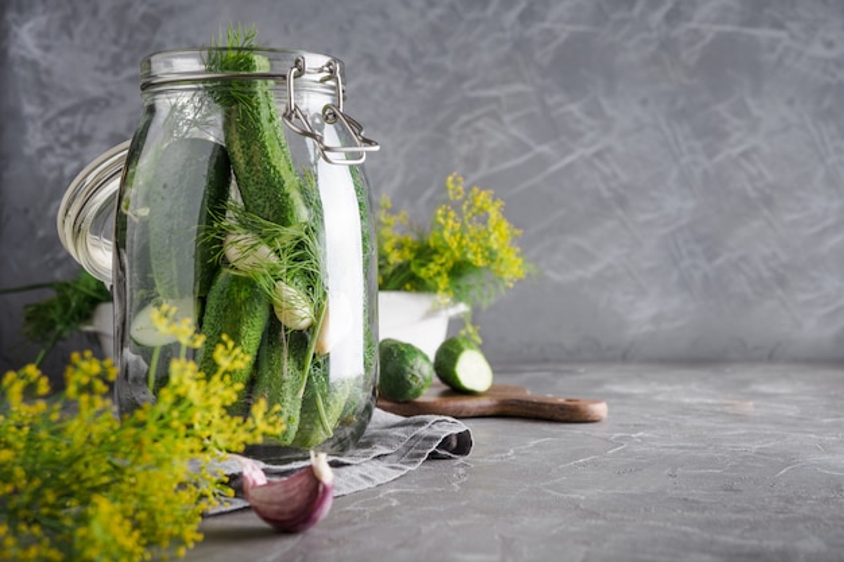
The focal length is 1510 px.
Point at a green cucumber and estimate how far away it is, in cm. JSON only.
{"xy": [259, 143], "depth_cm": 73.5}
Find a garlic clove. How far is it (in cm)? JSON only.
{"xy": [291, 495], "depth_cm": 67.8}
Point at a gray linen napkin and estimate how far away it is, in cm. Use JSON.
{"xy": [375, 454], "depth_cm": 79.3}
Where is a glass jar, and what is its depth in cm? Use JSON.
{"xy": [240, 237], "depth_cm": 72.8}
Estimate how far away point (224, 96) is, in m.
0.741
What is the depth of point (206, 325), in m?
0.731
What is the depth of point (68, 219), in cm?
82.3
